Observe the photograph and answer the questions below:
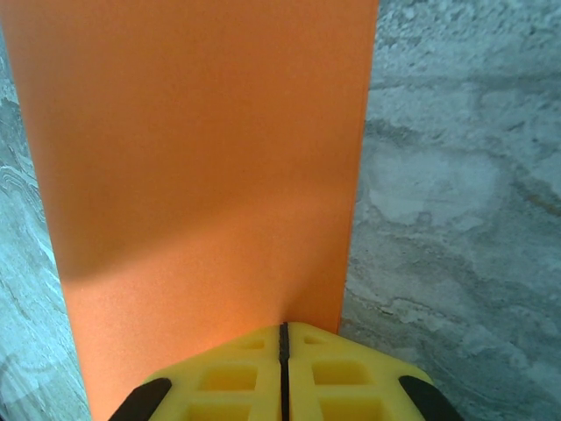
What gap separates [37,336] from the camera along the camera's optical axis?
0.750 ft

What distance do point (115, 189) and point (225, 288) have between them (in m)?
0.05

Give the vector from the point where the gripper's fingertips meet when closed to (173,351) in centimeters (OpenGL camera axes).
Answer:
(-3.9, -1.4, -2.6)

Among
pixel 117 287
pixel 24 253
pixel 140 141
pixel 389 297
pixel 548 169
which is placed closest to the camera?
pixel 548 169

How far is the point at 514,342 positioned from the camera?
0.06 meters

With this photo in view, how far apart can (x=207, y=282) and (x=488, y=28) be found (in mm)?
88

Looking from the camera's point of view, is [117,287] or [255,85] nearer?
[255,85]

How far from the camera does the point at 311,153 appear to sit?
7.5 cm

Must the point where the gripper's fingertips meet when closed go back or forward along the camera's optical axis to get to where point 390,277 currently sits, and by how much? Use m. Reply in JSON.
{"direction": "back", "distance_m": 0.020}

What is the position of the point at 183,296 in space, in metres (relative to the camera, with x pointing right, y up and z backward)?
(-0.031, -0.027, -0.108)

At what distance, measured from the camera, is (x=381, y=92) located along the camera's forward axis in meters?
0.07

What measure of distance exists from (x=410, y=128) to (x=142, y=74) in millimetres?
73

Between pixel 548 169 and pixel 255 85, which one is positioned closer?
pixel 548 169

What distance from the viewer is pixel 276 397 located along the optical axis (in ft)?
0.19

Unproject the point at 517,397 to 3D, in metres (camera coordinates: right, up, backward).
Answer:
(0.045, -0.036, -0.065)

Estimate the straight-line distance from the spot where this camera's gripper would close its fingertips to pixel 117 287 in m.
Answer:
0.07

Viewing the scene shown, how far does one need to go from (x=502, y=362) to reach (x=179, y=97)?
94 millimetres

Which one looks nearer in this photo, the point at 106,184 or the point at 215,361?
the point at 215,361

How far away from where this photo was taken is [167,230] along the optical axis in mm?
105

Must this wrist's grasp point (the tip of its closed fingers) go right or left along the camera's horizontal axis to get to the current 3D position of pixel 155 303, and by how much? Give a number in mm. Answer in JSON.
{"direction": "left", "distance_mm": 44}

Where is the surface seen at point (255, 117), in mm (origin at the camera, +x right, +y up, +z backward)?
(-6, 22, -79)

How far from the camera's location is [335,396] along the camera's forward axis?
0.189 feet

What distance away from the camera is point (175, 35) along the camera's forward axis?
3.36 inches

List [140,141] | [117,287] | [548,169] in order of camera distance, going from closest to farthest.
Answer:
1. [548,169]
2. [140,141]
3. [117,287]

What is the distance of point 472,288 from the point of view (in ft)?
0.21

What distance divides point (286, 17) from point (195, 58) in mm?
26

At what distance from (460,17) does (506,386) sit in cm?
6.8
